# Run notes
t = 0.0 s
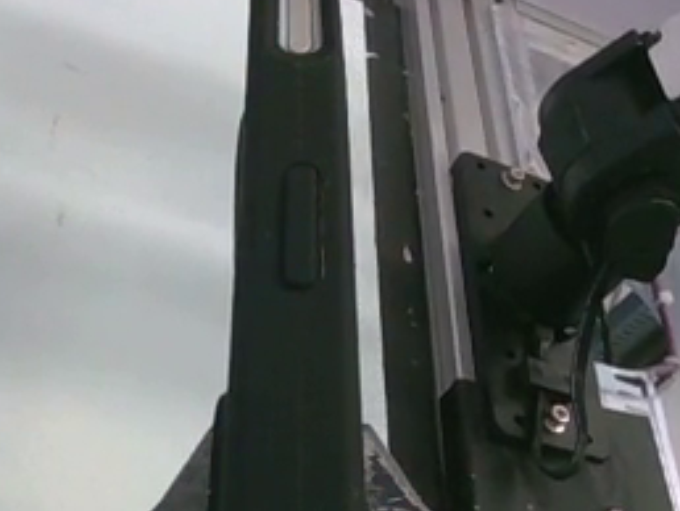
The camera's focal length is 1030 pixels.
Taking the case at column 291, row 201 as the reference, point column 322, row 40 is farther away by 2.1cm.
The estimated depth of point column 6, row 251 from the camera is 44.6cm.
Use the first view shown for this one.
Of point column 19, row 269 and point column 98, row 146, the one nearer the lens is point column 19, row 269.
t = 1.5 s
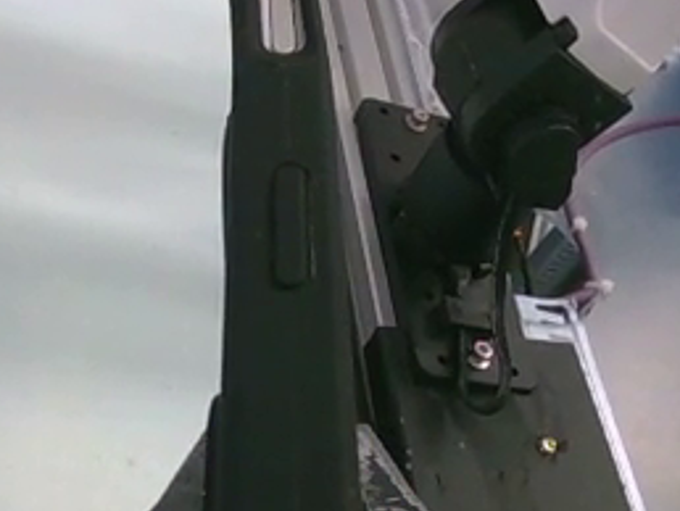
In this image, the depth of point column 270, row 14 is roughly 14.0cm.
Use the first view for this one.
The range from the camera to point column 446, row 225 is 58.5cm.
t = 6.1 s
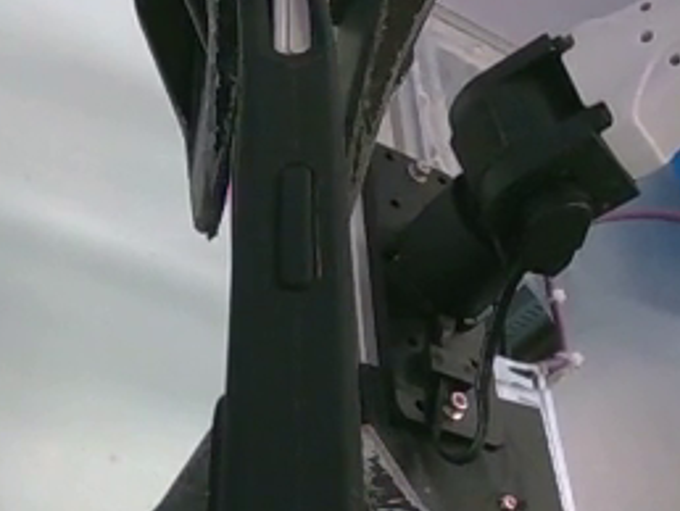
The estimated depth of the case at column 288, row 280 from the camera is 10.3cm.
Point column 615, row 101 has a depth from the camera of 47.2cm.
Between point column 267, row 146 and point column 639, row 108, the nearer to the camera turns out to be point column 267, row 146.
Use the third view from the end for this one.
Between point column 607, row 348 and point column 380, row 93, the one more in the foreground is point column 607, row 348.
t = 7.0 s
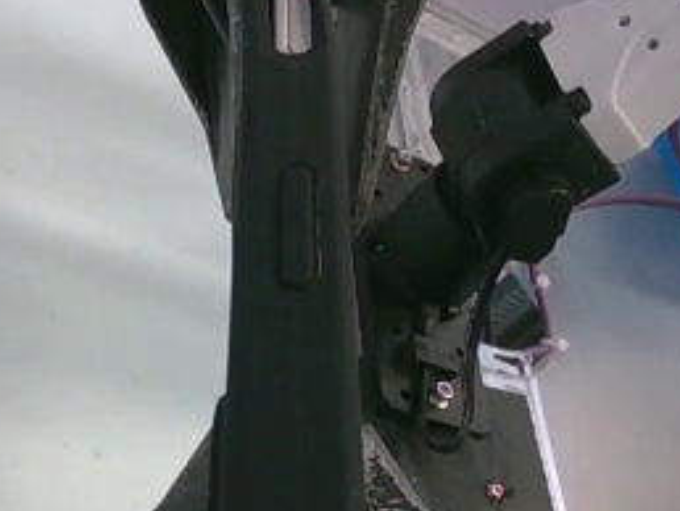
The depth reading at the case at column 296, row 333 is 10.1cm.
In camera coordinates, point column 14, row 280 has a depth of 43.4cm.
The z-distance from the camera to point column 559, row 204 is 48.9cm.
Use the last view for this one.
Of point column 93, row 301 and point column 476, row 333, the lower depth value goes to point column 93, row 301.
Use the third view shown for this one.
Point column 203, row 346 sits 47.5cm from the camera.
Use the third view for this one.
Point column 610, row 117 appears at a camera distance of 47.0cm.
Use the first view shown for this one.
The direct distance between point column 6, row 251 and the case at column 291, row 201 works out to 36.0cm.
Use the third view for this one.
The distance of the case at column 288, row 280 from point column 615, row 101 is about 39.7cm.
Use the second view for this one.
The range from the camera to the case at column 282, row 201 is 11.5cm.
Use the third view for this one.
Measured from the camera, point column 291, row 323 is 10.0cm away.
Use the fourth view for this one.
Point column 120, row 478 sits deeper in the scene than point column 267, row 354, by 30.3cm.
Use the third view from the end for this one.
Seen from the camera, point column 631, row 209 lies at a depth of 69.0cm.
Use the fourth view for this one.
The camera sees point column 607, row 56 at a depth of 46.9cm.
